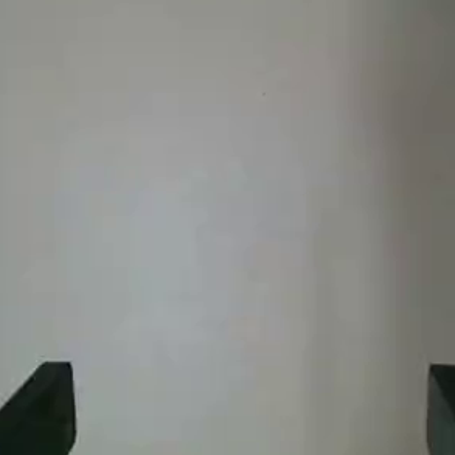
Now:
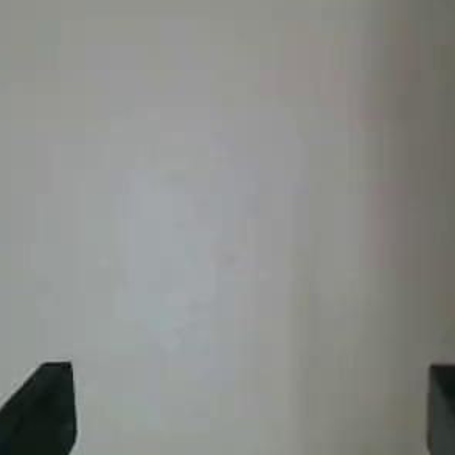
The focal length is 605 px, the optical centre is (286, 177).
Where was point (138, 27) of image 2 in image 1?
[162, 40]
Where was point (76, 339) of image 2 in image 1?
[93, 356]
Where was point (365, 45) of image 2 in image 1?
[390, 61]
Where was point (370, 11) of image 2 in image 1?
[395, 27]
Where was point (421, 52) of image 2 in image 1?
[446, 68]
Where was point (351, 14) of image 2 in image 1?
[376, 30]
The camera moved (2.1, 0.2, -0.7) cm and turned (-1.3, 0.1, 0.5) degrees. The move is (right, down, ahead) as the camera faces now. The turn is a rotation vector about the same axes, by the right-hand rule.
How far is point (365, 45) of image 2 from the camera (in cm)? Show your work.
In image 1: (390, 61)
Lens distortion: small
Corrected for the turn = (390, 61) rotated by (1.3, -0.1, -0.5) degrees = (388, 46)
Disparity in x = 388 - 365 = 23 px
Pixels from centre = 388 - 286 = 102 px
Depth = (focal length * move right - pixels from centre * move ahead) / disparity = (605 * 2.1 - 102 * (-0.7)) / 23 = (1270.5 - (-71.4)) / 23 = 1341.9 / 23 = 58.3 cm
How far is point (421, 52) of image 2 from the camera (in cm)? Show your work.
In image 1: (446, 68)
Lens distortion: small
Corrected for the turn = (446, 68) rotated by (1.3, -0.1, -0.5) degrees = (445, 52)
Disparity in x = 445 - 421 = 24 px
Pixels from centre = 445 - 286 = 159 px
Depth = (focal length * move right - pixels from centre * move ahead) / disparity = (605 * 2.1 - 159 * (-0.7)) / 24 = (1270.5 - (-111.3)) / 24 = 1381.8 / 24 = 57.6 cm
